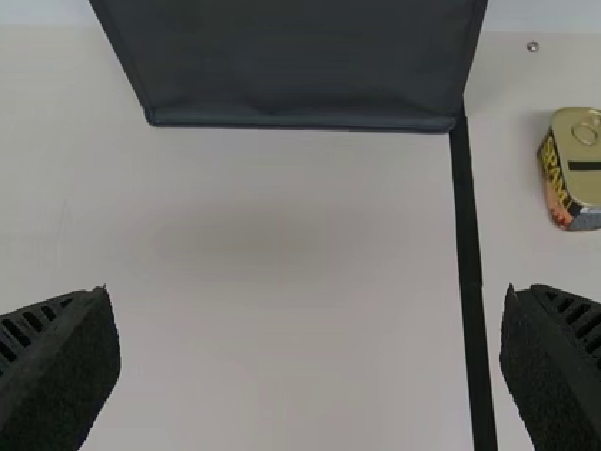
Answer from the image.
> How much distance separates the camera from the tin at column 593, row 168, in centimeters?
45.3 cm or so.
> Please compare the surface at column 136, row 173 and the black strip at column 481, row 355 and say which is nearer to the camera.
The nearer one is the black strip at column 481, row 355.
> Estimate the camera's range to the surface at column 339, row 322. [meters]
Roughly 0.453 m from the viewpoint.
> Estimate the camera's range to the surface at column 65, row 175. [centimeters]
About 54.2 cm from the camera.
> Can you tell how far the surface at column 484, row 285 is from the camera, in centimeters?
It's 45.9 cm away.
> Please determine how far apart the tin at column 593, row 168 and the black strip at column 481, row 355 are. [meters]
That's roughly 0.183 m.
